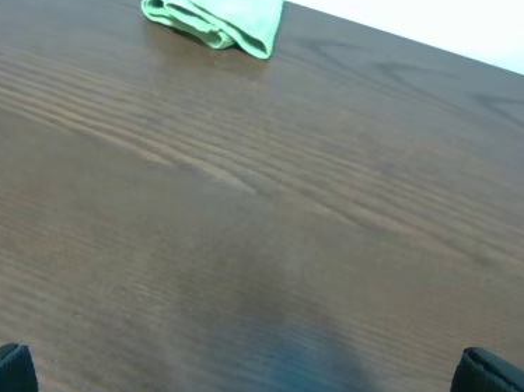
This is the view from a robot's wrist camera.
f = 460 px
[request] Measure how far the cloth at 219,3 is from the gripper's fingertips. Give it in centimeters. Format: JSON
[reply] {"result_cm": 41.2}
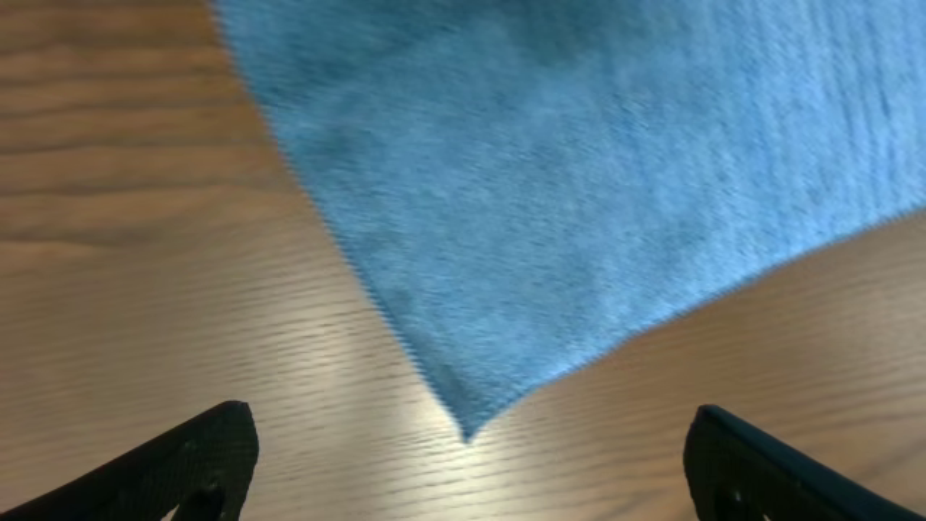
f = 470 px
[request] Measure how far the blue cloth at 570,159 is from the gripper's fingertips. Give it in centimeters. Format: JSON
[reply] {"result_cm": 12.4}
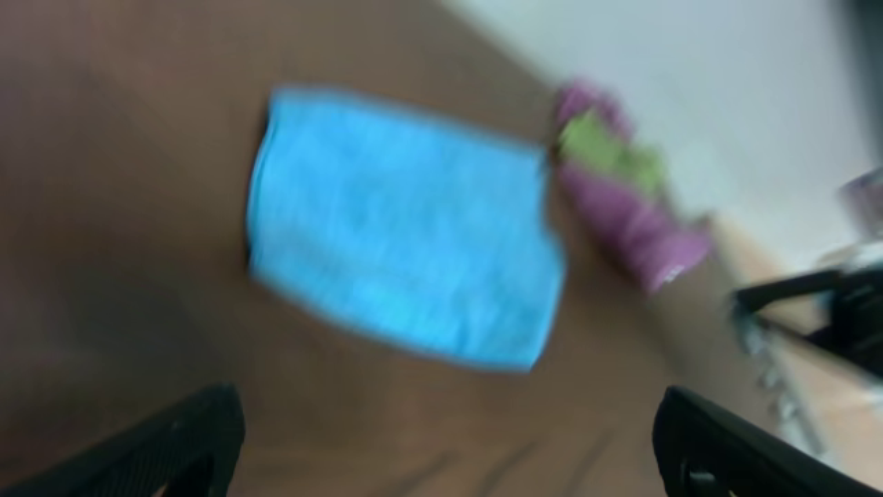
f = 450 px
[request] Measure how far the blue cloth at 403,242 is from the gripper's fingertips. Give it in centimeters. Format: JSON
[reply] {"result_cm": 20.8}
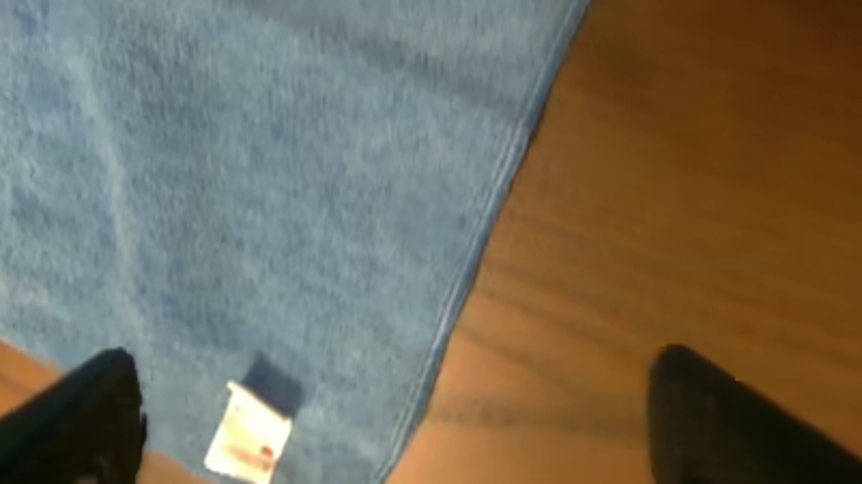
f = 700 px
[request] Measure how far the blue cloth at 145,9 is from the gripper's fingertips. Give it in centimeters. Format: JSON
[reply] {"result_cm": 15.0}
